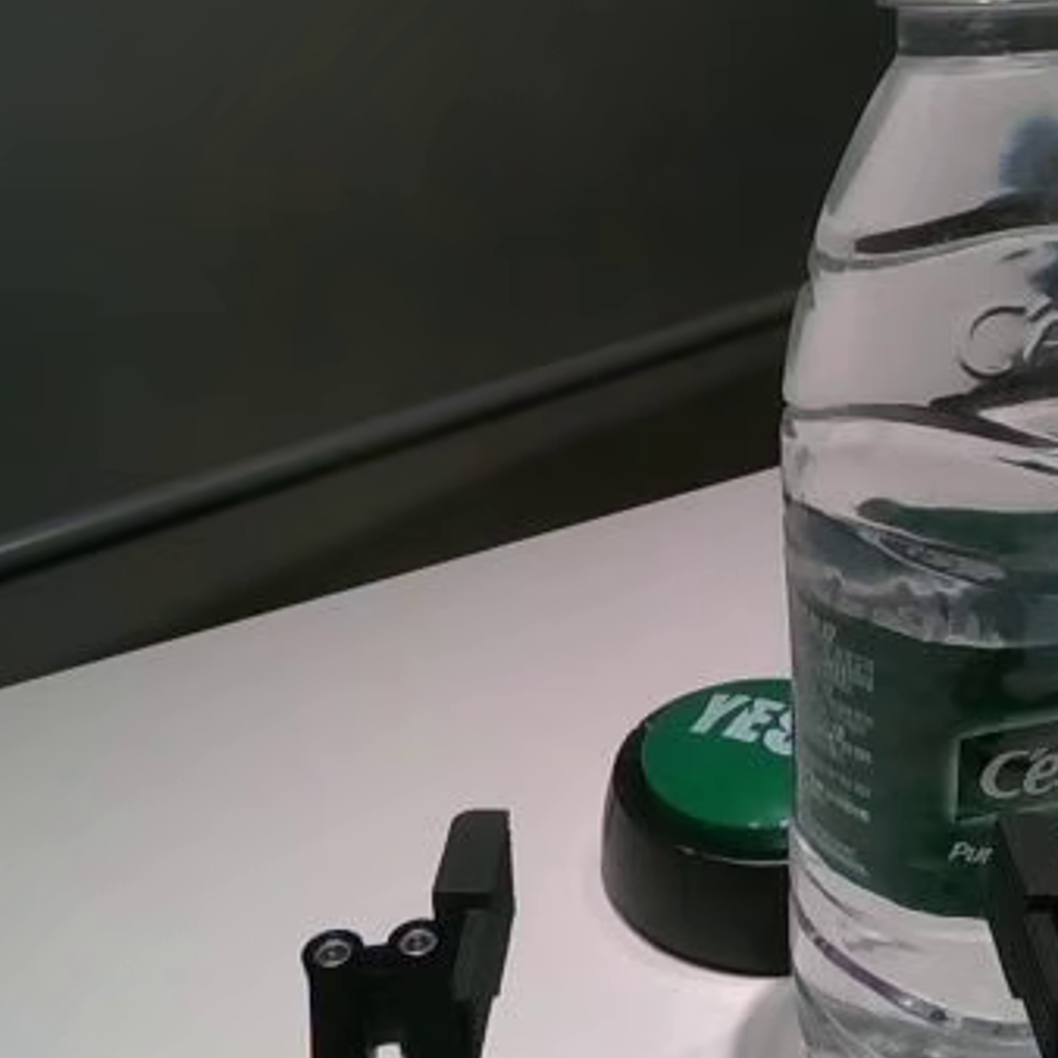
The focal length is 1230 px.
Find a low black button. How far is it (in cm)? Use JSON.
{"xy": [705, 840], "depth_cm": 28.5}
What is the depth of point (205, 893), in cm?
32.8
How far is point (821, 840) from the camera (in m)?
0.216
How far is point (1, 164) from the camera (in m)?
0.690
